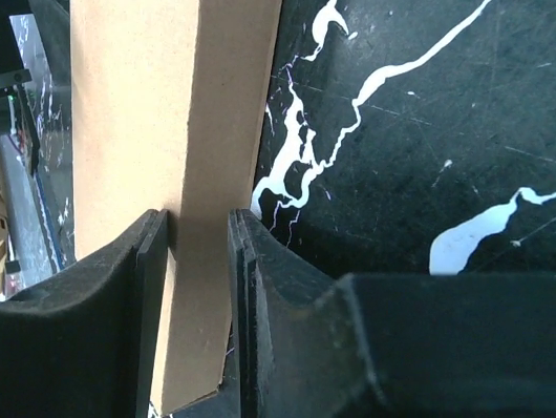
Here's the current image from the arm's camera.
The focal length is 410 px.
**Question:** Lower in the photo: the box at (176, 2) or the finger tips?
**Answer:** The finger tips.

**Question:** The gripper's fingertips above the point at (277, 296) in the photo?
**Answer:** Yes.

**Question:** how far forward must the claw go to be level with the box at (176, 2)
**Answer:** 3.6 centimetres.

